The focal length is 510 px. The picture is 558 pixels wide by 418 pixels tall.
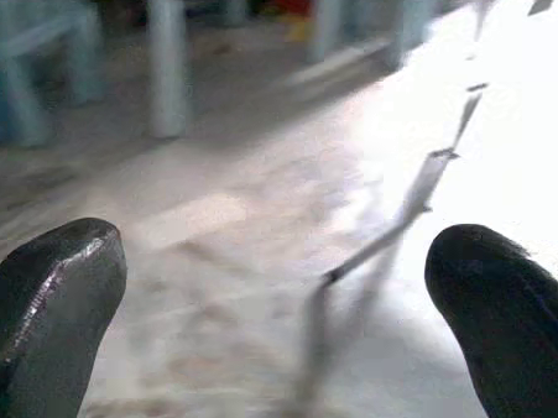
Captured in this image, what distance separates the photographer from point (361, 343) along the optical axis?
0.94 metres

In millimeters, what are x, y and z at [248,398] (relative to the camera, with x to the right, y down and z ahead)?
(-54, 325, 846)

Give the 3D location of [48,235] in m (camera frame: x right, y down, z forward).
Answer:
(-0.039, 0.005, 0.083)

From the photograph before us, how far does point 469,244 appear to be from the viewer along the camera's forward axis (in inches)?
3.72

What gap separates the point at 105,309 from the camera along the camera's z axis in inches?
3.69

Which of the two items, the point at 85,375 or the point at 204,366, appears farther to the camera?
the point at 204,366

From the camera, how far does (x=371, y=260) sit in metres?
1.08

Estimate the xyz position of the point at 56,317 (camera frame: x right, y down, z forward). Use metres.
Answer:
(-0.032, 0.015, 0.069)

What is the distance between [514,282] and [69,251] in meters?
0.07

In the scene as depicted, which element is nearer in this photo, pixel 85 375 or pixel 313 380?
pixel 85 375

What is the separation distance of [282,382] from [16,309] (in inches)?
33.82

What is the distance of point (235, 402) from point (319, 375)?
156 mm

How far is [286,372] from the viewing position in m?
0.88

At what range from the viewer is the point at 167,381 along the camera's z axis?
0.85m

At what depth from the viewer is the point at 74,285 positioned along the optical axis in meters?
0.07

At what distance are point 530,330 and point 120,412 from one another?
85.9 cm

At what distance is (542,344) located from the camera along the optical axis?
0.234 ft

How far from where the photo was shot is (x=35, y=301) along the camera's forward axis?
0.07m

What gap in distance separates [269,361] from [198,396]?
13.8 centimetres

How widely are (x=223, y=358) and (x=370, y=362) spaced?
26.6 centimetres
